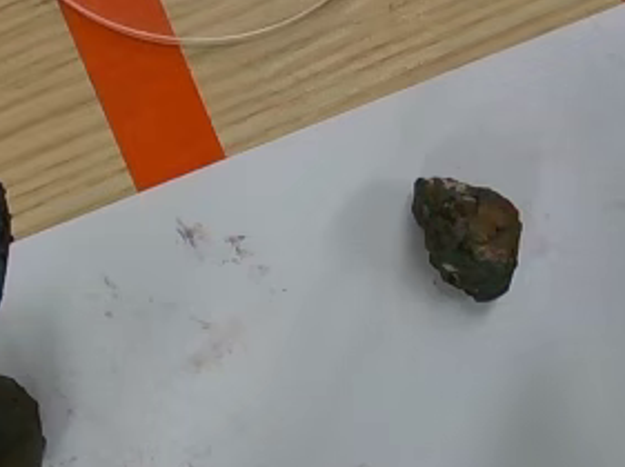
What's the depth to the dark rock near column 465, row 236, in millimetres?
Roughly 173 mm from the viewpoint.
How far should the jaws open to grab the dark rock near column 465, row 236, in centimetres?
Just about 2.0 cm.
